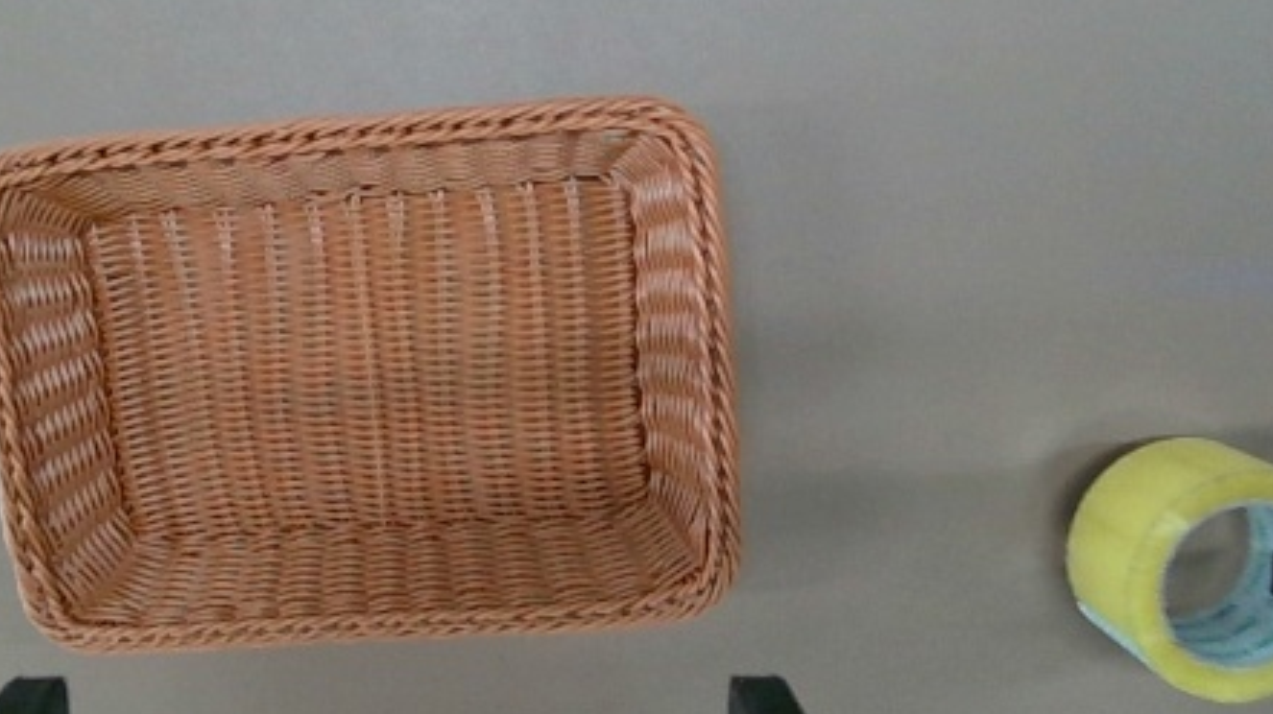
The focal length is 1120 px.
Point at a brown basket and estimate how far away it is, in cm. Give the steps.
Pixel: (709, 326)
Endpoints: (335, 122), (375, 636)
Size in the image = √((375 − 335)² + (636 − 122)²) = 516 px
Real size ≈ 24.1 cm
Depth = focal length × real size / size in the image = 1120 × 24.1 / 516 = 52.3 cm
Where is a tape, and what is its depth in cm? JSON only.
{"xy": [1213, 565], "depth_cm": 57.1}
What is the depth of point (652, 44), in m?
0.544
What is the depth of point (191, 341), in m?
0.567
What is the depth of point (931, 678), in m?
0.583
